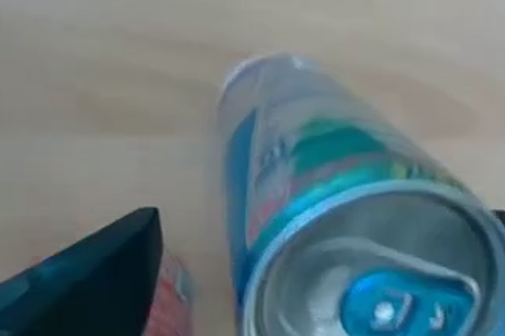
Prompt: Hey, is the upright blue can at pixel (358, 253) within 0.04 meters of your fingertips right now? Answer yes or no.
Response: yes

